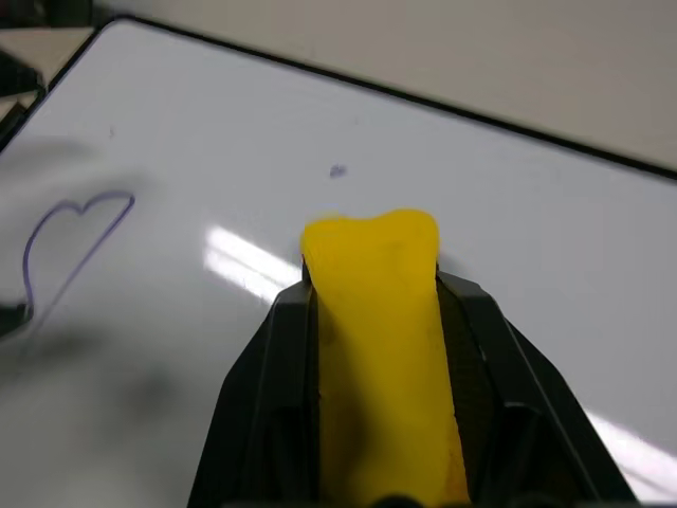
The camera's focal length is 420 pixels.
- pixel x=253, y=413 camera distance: 0.06m
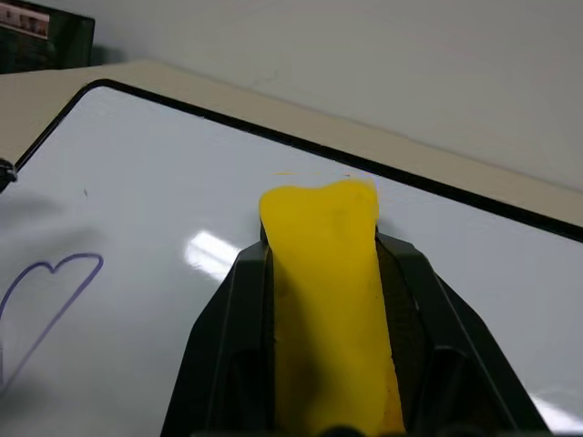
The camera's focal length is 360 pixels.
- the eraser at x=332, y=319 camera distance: 0.09m
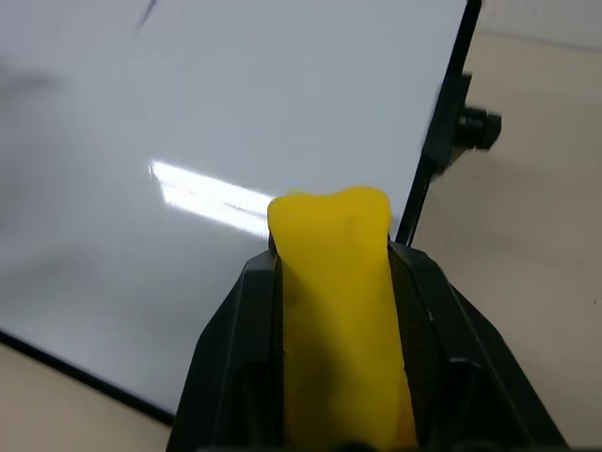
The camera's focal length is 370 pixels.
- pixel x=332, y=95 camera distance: 0.13m
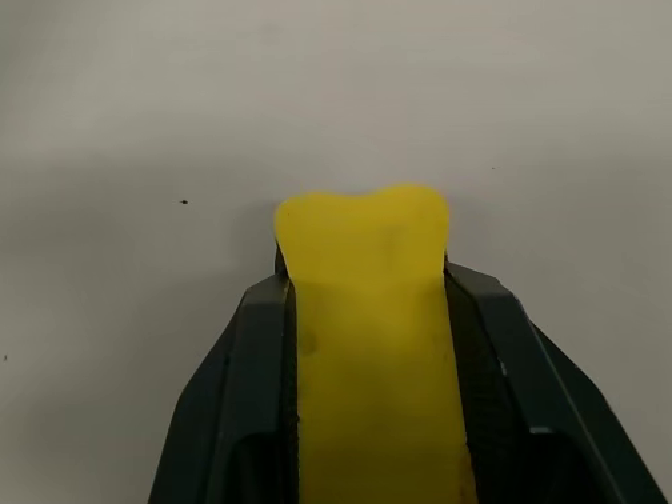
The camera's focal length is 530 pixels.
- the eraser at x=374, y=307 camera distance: 0.09m
